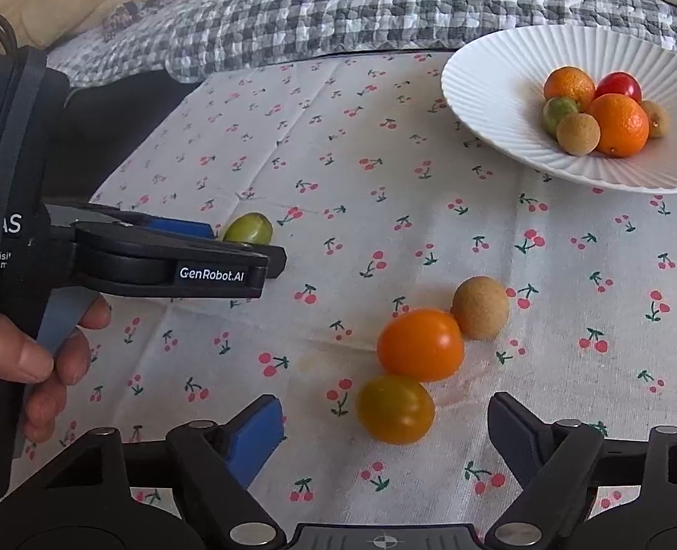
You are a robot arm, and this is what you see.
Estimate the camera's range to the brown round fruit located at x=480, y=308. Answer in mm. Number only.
193
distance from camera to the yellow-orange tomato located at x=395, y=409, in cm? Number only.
17.2
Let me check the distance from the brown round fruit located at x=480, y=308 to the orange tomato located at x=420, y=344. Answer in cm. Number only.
3.4
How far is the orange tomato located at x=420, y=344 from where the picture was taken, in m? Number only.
0.184
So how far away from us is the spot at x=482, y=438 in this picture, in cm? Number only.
17.4
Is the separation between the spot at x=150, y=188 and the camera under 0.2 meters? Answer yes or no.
No
